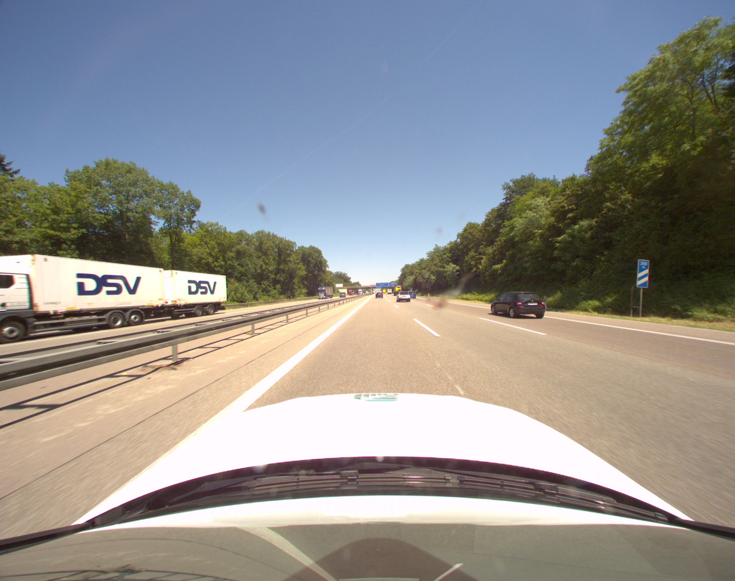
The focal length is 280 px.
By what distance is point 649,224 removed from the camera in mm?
18638

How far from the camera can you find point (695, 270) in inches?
629

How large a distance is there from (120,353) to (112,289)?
16901mm

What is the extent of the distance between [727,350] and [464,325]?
279 inches

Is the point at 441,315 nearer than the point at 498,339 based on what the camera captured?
No

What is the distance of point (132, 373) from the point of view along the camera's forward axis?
531 cm

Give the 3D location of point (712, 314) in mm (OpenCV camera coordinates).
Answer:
(15636, 1161, 12645)

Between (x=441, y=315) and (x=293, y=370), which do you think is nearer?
(x=293, y=370)

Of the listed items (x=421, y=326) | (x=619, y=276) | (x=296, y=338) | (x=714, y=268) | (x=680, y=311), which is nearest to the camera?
(x=296, y=338)

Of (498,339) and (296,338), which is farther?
(296,338)

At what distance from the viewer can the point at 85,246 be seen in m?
48.6

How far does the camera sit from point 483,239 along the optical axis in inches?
2050

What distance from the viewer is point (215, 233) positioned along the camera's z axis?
242 ft

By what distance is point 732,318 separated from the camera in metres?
12.2

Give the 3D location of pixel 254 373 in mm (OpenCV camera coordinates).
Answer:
(-2276, 1594, 5278)

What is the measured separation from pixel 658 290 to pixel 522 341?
15.8 m

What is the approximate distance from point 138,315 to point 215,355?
16868mm

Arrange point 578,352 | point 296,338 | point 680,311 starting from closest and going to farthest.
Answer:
1. point 578,352
2. point 296,338
3. point 680,311

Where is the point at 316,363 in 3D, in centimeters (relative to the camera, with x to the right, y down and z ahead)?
(-121, 158, 586)

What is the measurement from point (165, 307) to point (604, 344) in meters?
26.2

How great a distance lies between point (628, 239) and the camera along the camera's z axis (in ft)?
64.1

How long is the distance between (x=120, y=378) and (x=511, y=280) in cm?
3958

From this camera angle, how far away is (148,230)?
171 ft
